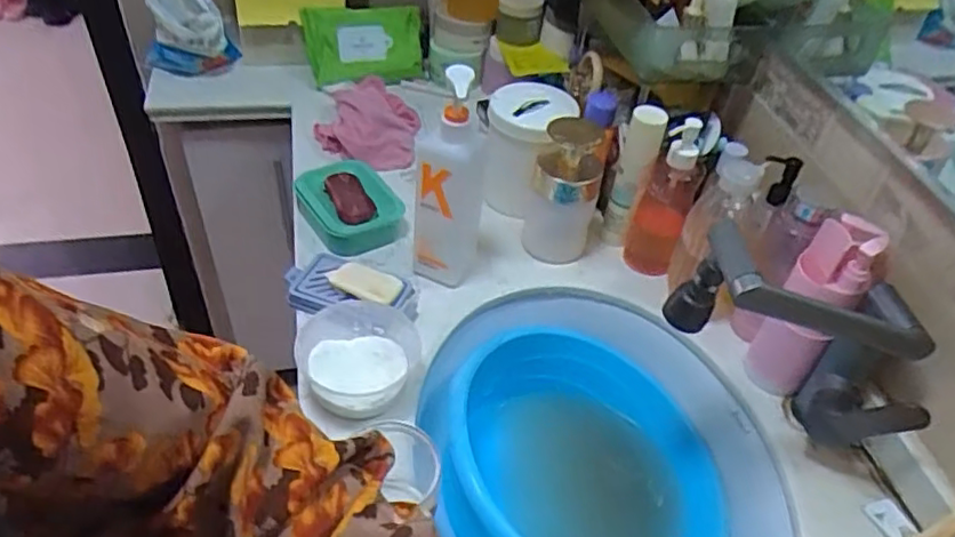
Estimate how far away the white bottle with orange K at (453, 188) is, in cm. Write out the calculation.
Edge pixels: (452, 64), (448, 286)
Real size ≈ 23.6 cm
Size in pixels = √((452 − 448)² + (286 − 64)²) = 222 px
Focal length ≈ 710 px
Distance = focal length × real size / size in pixels = 710 × 23.6 / 222 = 75.5 cm
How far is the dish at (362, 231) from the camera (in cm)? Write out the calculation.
Edge pixels: (319, 167), (380, 247)
Real size ≈ 12.4 cm
Size in pixels = √((380 − 319)² + (247 − 167)²) = 101 px
Distance = focal length × real size / size in pixels = 710 × 12.4 / 101 = 87.2 cm
